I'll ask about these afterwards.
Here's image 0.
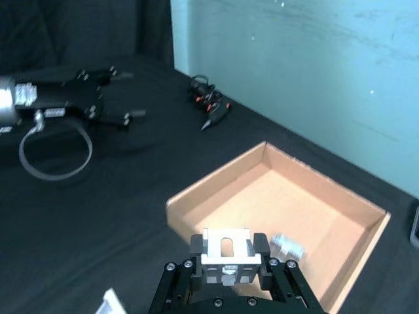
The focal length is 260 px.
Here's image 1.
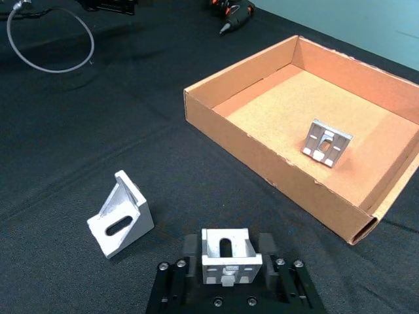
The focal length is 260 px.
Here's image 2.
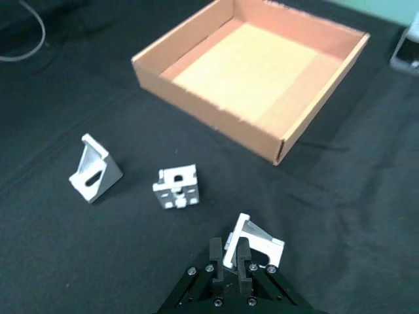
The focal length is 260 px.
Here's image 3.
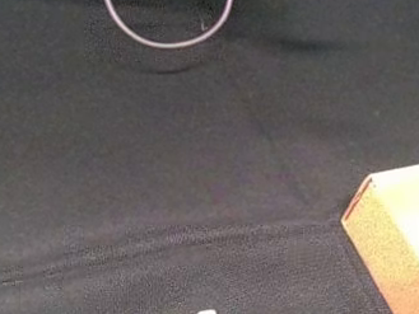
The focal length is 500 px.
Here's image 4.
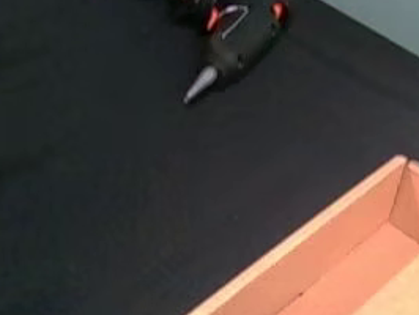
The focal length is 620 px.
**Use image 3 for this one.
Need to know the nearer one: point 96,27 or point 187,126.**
point 187,126

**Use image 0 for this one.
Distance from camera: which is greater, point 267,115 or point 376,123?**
point 267,115

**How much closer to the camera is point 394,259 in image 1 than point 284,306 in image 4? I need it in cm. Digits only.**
6.5

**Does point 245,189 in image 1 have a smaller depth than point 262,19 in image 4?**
Yes.

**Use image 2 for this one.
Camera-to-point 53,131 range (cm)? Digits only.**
29.3

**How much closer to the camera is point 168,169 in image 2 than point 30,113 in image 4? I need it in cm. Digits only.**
9.2

